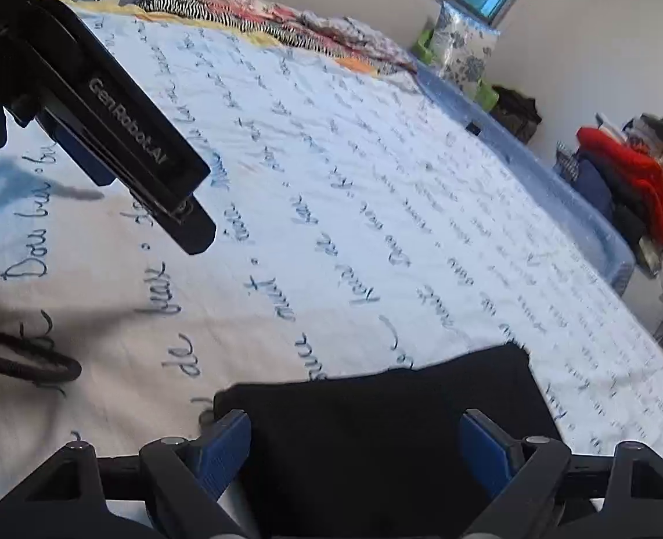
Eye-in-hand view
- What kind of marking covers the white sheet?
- Writing
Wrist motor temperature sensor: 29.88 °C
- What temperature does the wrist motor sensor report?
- The wrist motor sensor reports 29.88 °C.
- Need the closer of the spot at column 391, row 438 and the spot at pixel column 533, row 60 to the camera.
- the spot at column 391, row 438
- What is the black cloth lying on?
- A white sheet
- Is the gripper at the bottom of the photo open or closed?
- The gripper is open.
